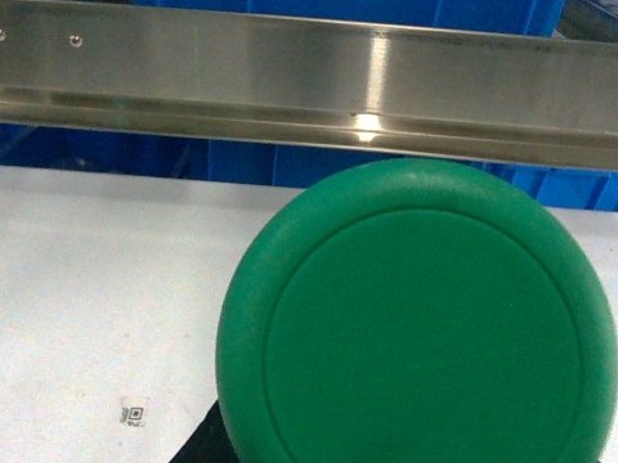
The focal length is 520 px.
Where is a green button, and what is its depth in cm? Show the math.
Pixel: (416, 336)
Endpoints: (218, 335), (616, 335)
Span in the image = 616 - 218 = 398 px
Physical span ≈ 5.1 cm
Distance = focal length · physical span / span in the image = 520 · 5.1 / 398 = 6.7 cm
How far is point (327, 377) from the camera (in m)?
0.064
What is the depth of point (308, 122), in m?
0.395
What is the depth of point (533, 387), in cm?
6.4
